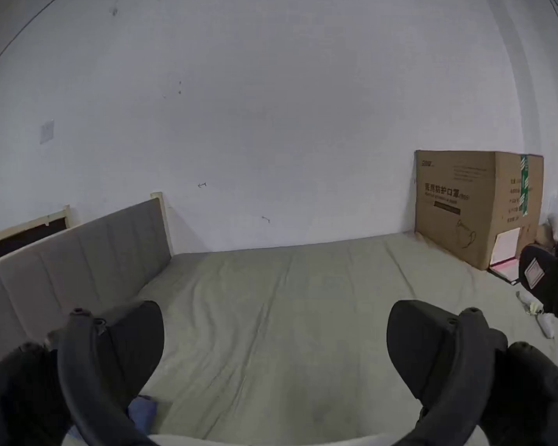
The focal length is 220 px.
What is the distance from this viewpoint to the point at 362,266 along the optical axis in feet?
2.983

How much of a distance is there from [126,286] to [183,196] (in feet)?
1.965

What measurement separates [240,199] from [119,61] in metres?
1.243

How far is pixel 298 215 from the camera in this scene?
120.9 cm

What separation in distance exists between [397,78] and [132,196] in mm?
1748

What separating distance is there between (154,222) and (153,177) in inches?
11.49

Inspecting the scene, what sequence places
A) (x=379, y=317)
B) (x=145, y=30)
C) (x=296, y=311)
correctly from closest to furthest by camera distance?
(x=379, y=317)
(x=296, y=311)
(x=145, y=30)

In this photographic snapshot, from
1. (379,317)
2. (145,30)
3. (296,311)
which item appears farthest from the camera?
(145,30)

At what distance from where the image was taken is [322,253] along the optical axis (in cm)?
109.5

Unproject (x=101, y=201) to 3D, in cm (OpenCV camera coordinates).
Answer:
(-119.1, -11.7, 116.9)

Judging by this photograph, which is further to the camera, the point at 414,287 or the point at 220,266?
the point at 220,266

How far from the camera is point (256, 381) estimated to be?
0.432m

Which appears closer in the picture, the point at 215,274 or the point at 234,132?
the point at 215,274

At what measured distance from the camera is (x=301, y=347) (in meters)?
0.529

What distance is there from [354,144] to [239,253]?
860 millimetres

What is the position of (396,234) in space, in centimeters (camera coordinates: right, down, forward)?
(70.5, 8.0, 121.1)

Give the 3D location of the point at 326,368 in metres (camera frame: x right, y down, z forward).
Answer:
(0.113, 0.349, 0.452)

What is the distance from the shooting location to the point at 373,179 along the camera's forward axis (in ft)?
3.803

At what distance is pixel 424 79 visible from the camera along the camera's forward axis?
96.7 cm

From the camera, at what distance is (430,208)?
1069mm

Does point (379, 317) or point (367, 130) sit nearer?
point (379, 317)

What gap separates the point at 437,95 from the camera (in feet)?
3.252

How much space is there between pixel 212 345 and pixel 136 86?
1.399 m
